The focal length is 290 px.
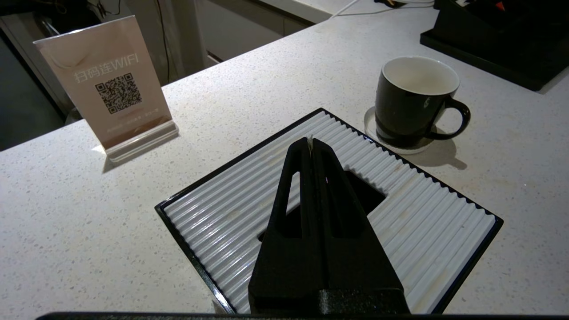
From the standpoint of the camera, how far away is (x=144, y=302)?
10.32 inches

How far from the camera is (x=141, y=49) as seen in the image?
349 millimetres

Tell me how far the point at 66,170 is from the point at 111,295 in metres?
0.20

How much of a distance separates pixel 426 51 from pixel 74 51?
0.60 m

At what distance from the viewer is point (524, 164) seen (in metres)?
0.39

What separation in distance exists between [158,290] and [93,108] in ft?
0.76

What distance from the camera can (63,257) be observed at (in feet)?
0.96

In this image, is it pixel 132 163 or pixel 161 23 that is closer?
pixel 132 163

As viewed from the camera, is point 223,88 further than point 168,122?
Yes

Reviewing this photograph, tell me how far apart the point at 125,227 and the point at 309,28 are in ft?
1.85

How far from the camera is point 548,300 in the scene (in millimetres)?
272

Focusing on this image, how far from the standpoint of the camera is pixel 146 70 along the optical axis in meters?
0.37

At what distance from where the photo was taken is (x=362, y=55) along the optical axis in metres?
0.58

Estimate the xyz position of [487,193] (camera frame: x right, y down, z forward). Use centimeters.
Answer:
(25.0, 3.4, 35.5)

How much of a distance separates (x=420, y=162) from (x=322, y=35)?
1.287 ft

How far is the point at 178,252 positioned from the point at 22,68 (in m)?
1.56

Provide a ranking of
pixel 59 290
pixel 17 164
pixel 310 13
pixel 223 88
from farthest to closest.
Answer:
pixel 310 13 > pixel 223 88 > pixel 17 164 > pixel 59 290

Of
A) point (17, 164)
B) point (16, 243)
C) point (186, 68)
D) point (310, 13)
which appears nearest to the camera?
point (16, 243)

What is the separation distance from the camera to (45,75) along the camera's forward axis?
4.489 feet

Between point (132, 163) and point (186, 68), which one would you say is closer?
point (132, 163)

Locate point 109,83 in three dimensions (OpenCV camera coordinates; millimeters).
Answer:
(-211, -99, 345)

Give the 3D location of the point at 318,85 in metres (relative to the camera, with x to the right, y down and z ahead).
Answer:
(0.059, -0.142, 0.513)

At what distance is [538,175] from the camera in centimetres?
37.1
